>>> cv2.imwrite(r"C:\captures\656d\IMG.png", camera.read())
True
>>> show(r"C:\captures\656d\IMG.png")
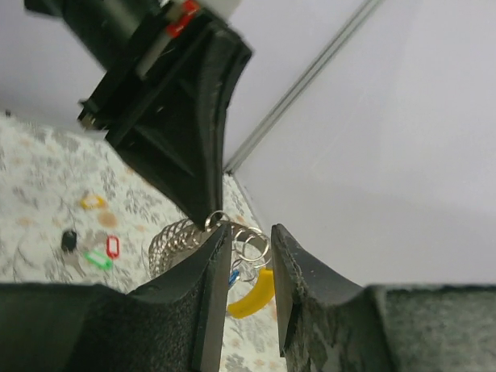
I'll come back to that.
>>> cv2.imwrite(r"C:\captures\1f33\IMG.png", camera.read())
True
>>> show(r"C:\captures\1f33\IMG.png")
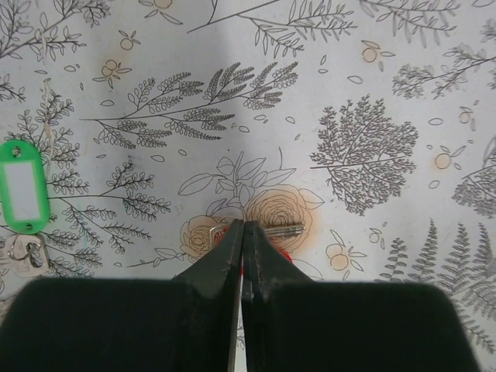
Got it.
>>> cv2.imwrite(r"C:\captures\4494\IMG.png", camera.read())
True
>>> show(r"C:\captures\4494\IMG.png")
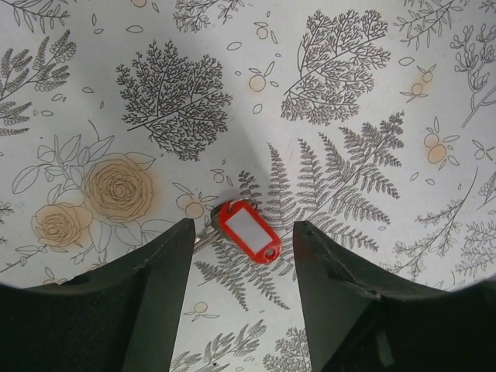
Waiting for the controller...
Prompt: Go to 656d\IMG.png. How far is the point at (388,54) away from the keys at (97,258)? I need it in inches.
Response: That's roughly 32.0 inches.

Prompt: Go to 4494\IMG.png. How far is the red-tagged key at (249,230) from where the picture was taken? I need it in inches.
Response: Its depth is about 7.2 inches.

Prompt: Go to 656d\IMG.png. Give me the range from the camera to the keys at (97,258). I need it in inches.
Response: Roughly 21.1 inches from the viewpoint.

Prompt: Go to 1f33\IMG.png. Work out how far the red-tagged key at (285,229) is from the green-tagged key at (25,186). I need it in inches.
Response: Roughly 5.5 inches in a straight line.

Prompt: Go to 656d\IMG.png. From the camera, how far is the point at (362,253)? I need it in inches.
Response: The point at (362,253) sits about 30.0 inches away.

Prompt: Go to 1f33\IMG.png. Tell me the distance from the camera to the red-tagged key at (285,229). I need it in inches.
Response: The camera is 6.6 inches from the red-tagged key at (285,229).

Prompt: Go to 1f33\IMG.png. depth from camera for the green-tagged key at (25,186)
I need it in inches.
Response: It's roughly 6.1 inches from the lens.

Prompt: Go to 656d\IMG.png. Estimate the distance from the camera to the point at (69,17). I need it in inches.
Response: Estimated at 7.5 inches.

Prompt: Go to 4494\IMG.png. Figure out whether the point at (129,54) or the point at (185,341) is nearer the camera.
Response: It's the point at (129,54).

